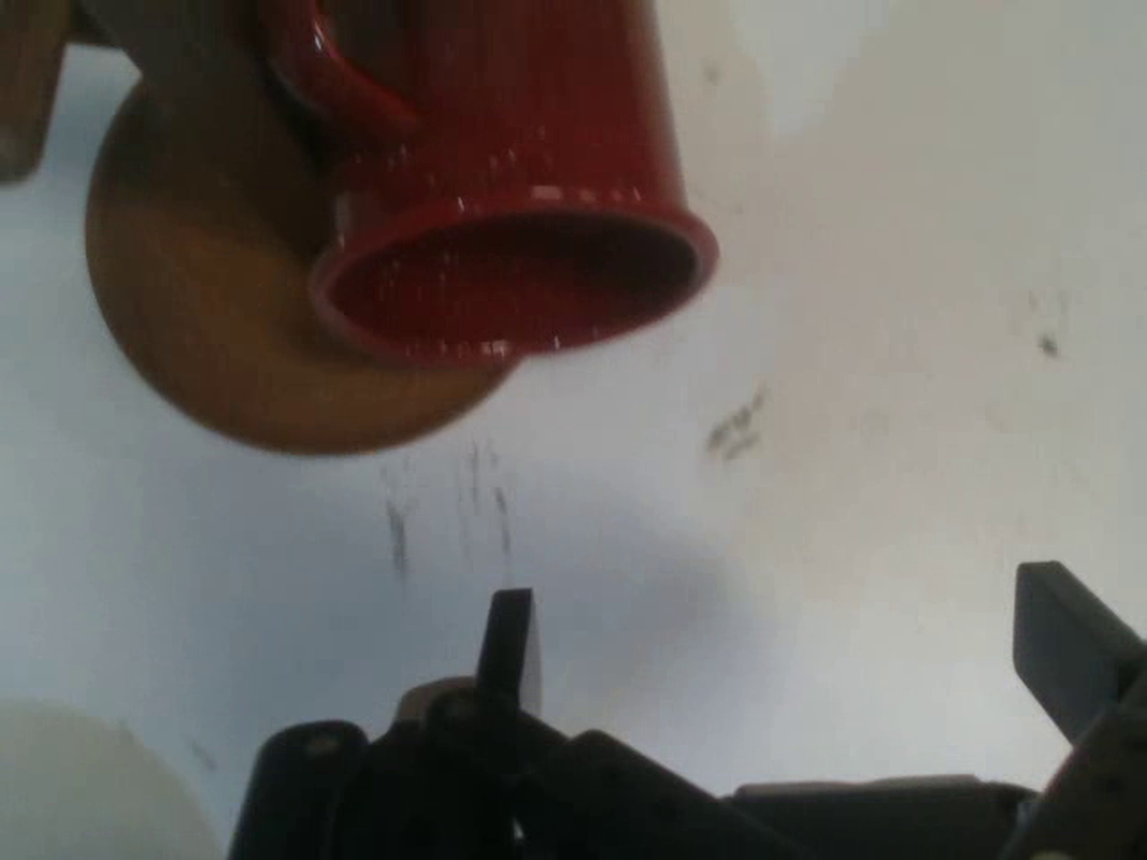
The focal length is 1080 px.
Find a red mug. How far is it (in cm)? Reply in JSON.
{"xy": [463, 249], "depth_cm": 32.4}
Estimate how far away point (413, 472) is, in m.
0.353
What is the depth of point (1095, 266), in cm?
36.4
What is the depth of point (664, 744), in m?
0.344
